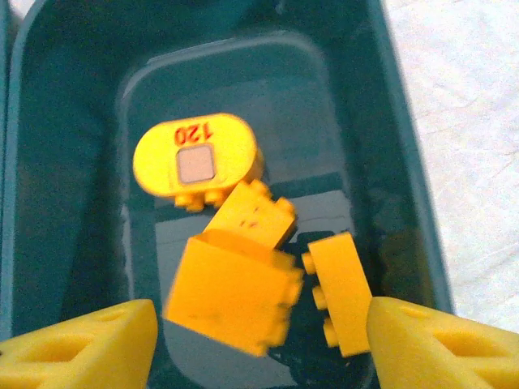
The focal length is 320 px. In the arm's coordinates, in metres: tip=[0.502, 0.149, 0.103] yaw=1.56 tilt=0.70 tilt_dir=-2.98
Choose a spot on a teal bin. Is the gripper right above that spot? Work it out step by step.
Teal bin: pixel (65, 162)
Spot straight below the gripper: (271, 305)
Offset right in the image ≈ -0.105 m
Offset up in the image ≈ 0.067 m
Image right, in the arm's axes = (cos(yaw), sin(yaw)) = (cos(1.56), sin(1.56)) = (0.011, 1.000)
Image up, in the arm's axes = (-sin(yaw), cos(yaw)) = (-1.000, 0.011)
Move = offset right × image right + offset up × image up = -0.105 × (0.011, 1.000) + 0.067 × (-1.000, 0.011) = (-0.068, -0.104) m
Goal = tip + move = (0.502, 0.149) + (-0.068, -0.104) = (0.434, 0.045) m
Length of the move = √((-0.068)² + (-0.104)²) = 0.124 m
Lined up (within 0.02 m)? 0.124 ≥ 0.02, so no
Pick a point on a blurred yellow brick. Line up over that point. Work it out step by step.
Blurred yellow brick: pixel (231, 296)
Spot straight below the gripper: (271, 305)
Offset right in the image ≈ -0.015 m
Offset up in the image ≈ 0.003 m
Image right, in the arm's axes = (cos(yaw), sin(yaw)) = (cos(1.56), sin(1.56)) = (0.011, 1.000)
Image up, in the arm's axes = (-sin(yaw), cos(yaw)) = (-1.000, 0.011)
Move = offset right × image right + offset up × image up = -0.015 × (0.011, 1.000) + 0.003 × (-1.000, 0.011) = (-0.003, -0.015) m
Goal = tip + move = (0.502, 0.149) + (-0.003, -0.015) = (0.499, 0.134) m
Length of the move = √((-0.003)² + (-0.015)²) = 0.015 m
Lined up before moving (within 0.02 m)? 0.015 < 0.02, so yes
